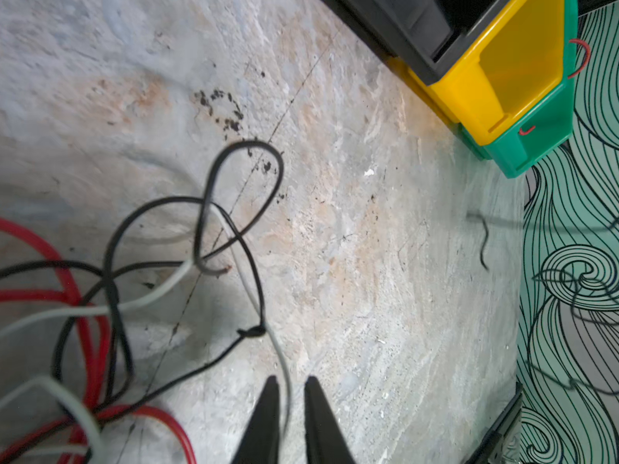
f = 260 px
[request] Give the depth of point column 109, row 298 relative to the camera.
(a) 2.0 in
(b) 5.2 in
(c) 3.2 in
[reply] (c)
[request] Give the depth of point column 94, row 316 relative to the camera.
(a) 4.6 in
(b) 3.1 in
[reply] (b)
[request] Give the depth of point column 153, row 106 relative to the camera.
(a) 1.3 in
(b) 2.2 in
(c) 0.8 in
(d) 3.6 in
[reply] (d)
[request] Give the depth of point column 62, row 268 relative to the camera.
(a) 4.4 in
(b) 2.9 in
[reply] (b)
